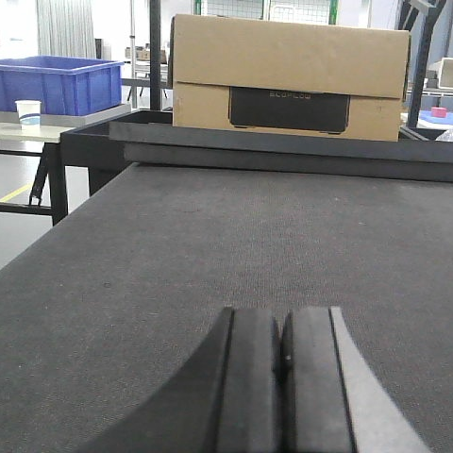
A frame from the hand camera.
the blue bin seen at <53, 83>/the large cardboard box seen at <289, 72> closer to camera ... The large cardboard box.
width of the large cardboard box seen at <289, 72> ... 20.6 cm.
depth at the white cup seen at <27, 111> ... 132.8 cm.
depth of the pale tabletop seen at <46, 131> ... 131.4 cm.
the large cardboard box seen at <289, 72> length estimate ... 46.2 cm.
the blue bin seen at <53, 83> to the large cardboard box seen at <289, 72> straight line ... 83.1 cm.
